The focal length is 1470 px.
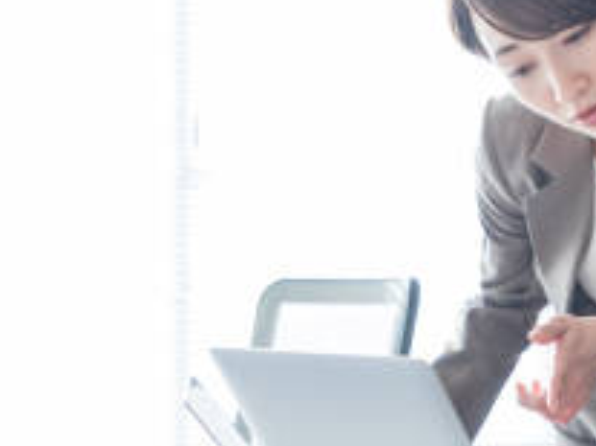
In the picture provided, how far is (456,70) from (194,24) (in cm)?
72

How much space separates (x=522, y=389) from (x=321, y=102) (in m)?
2.48

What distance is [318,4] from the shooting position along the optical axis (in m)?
3.87

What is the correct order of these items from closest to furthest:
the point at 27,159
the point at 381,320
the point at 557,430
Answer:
the point at 557,430 → the point at 381,320 → the point at 27,159

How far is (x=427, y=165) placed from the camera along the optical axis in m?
3.98

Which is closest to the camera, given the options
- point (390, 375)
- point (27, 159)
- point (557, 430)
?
point (390, 375)

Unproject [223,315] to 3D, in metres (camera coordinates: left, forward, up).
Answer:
(0.19, 3.80, -0.24)

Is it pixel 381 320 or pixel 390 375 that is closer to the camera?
pixel 390 375

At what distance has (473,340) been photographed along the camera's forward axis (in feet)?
6.50

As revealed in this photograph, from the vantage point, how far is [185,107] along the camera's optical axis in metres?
3.81

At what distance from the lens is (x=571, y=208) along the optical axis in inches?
75.7

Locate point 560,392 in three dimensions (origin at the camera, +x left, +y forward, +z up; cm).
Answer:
(-26, 146, -17)

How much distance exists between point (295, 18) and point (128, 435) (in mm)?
1146

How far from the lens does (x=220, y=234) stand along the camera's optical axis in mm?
3808

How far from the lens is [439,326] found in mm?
4030

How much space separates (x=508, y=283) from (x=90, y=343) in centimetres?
182

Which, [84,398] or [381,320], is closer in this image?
[381,320]

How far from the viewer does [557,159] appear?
1957mm

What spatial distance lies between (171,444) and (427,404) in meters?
2.82

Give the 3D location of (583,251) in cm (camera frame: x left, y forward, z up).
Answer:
(-38, 191, -4)

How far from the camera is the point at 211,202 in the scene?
3.80 meters

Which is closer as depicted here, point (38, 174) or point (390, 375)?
point (390, 375)

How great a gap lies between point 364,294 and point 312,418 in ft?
4.46
